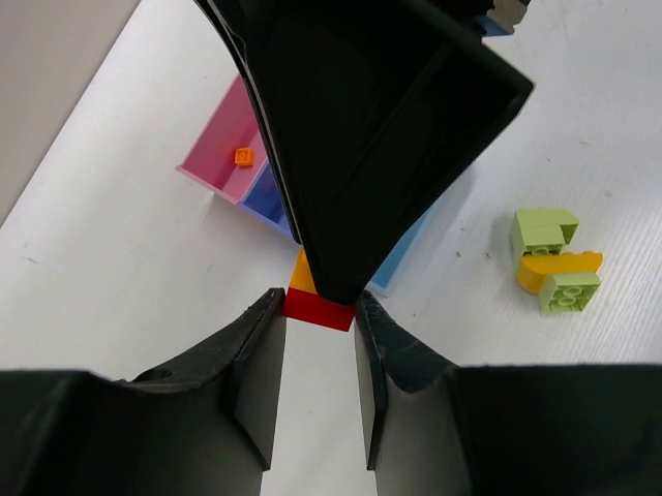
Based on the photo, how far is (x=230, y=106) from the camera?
390 millimetres

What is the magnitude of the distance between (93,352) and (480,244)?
422mm

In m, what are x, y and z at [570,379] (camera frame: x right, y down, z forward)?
(0.021, 0.011, 0.035)

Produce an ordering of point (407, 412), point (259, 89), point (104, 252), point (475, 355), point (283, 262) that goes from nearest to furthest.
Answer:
1. point (407, 412)
2. point (259, 89)
3. point (475, 355)
4. point (283, 262)
5. point (104, 252)

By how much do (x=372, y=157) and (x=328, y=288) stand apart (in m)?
0.04

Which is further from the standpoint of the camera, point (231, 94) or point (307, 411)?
point (231, 94)

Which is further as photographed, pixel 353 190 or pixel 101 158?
pixel 101 158

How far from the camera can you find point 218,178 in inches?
16.93

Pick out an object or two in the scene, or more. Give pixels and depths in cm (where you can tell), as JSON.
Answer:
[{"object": "yellow brick", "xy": [559, 271], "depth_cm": 32.9}, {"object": "red brick", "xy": [320, 309], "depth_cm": 13.3}, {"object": "lime-green brick", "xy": [542, 228], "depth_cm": 33.6}, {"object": "orange brick", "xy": [303, 276]}]

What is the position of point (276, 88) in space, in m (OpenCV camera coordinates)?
(-0.013, -0.038, 0.094)

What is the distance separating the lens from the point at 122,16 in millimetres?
500

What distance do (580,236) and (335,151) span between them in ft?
1.13

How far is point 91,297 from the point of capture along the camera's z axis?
0.45m

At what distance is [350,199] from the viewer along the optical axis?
111 millimetres

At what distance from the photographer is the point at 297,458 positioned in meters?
0.10

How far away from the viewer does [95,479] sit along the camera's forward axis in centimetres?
2.9

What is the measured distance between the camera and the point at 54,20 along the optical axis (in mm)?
437

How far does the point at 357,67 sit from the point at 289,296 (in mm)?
74
